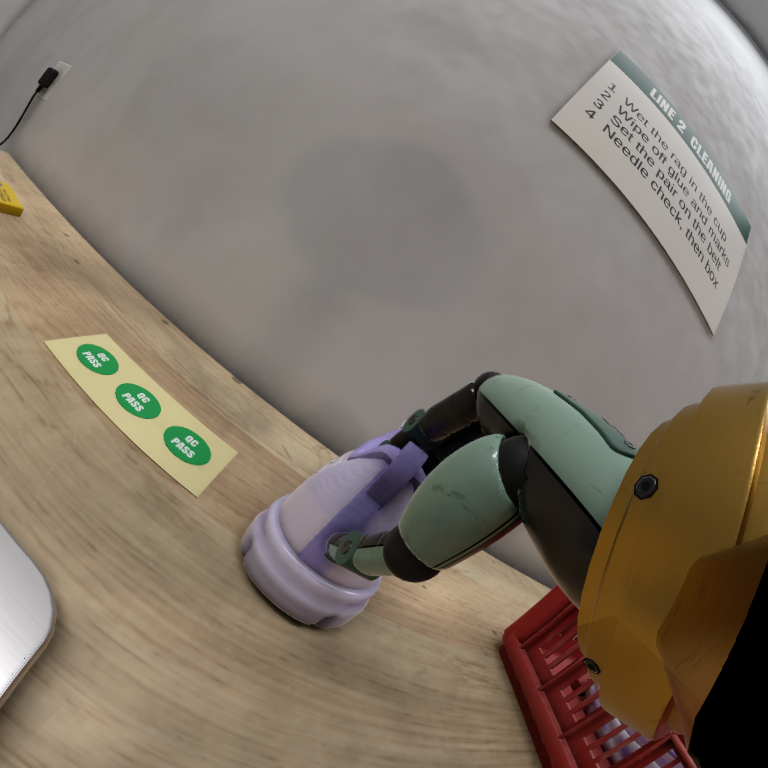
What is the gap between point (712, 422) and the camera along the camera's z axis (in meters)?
0.030

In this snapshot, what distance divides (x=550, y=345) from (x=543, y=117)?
11.81 inches

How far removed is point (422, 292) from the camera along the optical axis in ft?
1.132

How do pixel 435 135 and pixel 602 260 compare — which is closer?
pixel 435 135

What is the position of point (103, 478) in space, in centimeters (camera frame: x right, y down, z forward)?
(-13.6, 4.6, 12.1)

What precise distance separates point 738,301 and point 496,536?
706mm

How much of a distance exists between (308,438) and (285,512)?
203 millimetres

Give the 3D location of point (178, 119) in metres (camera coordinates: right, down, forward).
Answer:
(-0.262, -0.337, 0.285)

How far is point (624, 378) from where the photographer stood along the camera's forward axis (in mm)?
375

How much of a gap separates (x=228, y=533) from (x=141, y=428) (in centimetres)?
8.4

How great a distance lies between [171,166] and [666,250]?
26.18 inches

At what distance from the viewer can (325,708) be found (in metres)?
0.097

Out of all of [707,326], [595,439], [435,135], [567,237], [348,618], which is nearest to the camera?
[595,439]

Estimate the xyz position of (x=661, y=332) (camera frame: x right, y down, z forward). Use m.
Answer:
(0.392, -0.073, 0.366)

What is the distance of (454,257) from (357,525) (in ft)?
0.969

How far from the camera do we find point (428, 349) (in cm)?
35.6

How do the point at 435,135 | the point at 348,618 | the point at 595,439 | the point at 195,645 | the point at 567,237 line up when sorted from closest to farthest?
the point at 595,439, the point at 195,645, the point at 348,618, the point at 435,135, the point at 567,237

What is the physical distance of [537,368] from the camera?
36.6cm

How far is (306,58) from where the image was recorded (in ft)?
0.918

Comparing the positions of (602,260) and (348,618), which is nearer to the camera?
(348,618)

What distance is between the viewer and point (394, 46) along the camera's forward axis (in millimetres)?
281

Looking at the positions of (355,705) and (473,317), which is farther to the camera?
(473,317)

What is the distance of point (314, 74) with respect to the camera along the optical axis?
28.7cm
